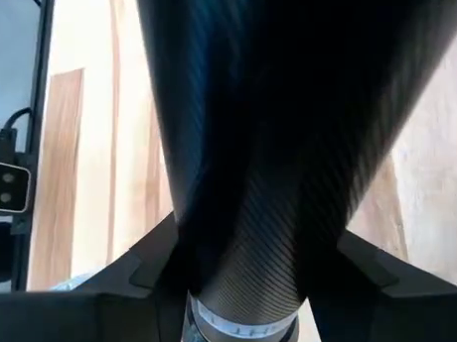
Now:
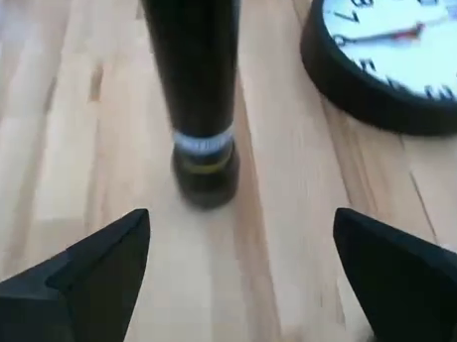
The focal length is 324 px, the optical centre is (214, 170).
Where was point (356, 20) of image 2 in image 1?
out of view
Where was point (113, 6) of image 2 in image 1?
out of view
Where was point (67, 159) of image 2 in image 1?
hidden
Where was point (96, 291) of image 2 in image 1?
on the gripper
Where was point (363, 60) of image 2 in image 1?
out of view
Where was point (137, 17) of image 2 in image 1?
out of view
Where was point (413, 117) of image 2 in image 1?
out of view
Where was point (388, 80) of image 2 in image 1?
out of view
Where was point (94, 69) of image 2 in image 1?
hidden
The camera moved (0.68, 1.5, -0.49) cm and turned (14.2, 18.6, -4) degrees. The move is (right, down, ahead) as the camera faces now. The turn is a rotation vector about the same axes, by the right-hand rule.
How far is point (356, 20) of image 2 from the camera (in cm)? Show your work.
In image 1: out of view, so can't triangulate
Depth ≈ 32.0 cm
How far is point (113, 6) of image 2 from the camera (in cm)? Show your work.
In image 1: out of view, so can't triangulate
Depth ≈ 36.5 cm
